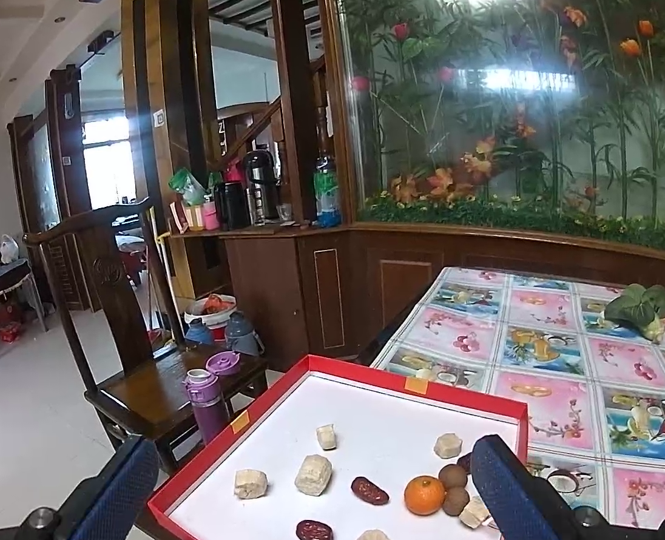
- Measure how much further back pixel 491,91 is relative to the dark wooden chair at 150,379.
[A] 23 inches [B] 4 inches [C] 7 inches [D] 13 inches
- D
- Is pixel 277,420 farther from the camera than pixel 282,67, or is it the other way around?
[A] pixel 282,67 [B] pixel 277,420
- A
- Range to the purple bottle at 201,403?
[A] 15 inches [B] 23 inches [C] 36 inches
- B
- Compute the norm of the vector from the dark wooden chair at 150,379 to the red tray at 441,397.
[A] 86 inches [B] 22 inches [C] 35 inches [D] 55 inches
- C
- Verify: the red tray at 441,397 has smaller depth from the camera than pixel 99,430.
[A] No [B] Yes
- B
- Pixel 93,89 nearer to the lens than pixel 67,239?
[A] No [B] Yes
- A
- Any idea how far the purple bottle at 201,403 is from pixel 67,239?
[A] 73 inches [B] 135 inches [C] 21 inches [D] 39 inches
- B
